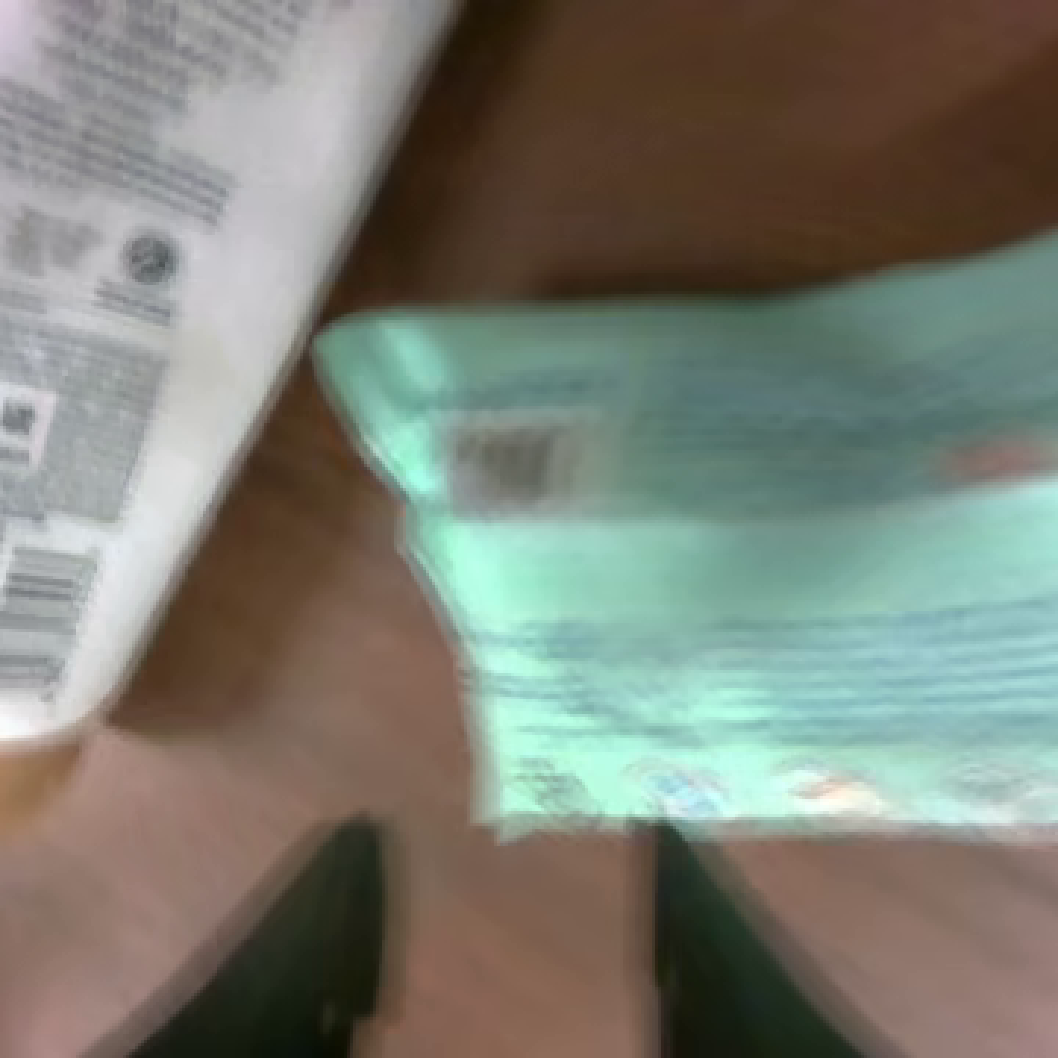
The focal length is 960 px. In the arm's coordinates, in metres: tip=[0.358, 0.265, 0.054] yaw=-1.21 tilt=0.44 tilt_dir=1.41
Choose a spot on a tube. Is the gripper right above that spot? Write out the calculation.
Tube: pixel (157, 133)
Where the gripper would land: (640, 668)
Gap right in the picture ≈ -0.062 m
Gap up in the picture ≈ 0.078 m
Picture right, in the arm's axes = (cos(yaw), sin(yaw)) = (cos(-1.21), sin(-1.21)) = (0.353, -0.936)
Picture up, in the arm's axes = (-sin(yaw), cos(yaw)) = (0.936, 0.353)
Move = gap right · picture right + gap up · picture up = -0.062 · (0.353, -0.936) + 0.078 · (0.936, 0.353) = (0.051, 0.086) m
New position = tip + move = (0.358, 0.265) + (0.051, 0.086) = (0.409, 0.351) m
Distance to move = √(0.051² + 0.086²) = 0.100 m
Lined up (within 0.02 m)? 0.100 ≥ 0.02, so no
